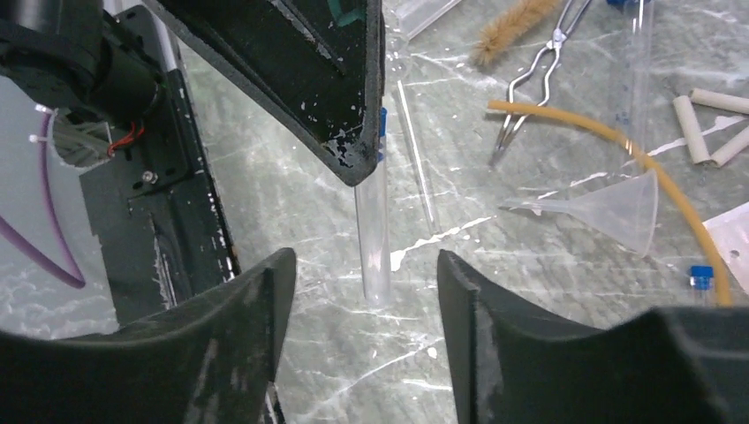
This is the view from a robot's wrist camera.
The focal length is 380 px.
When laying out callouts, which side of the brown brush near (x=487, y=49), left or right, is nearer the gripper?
left
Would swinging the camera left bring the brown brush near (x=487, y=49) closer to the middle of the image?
no
